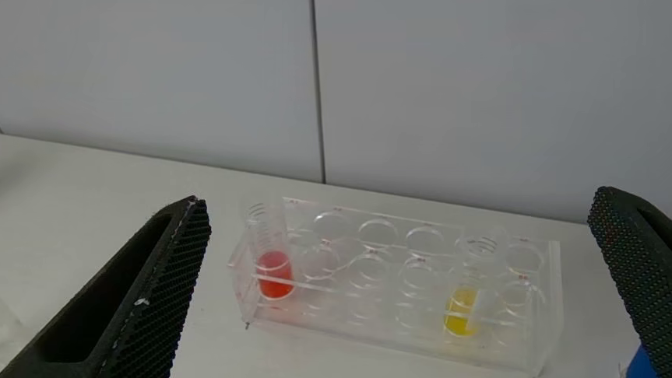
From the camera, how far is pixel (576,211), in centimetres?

49.5 cm.

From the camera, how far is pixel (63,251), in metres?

0.476 m.

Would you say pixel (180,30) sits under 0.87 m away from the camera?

Yes.

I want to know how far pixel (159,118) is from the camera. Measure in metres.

0.546 m.

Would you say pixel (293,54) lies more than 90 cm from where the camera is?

No.

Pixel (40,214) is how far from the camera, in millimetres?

514 mm.

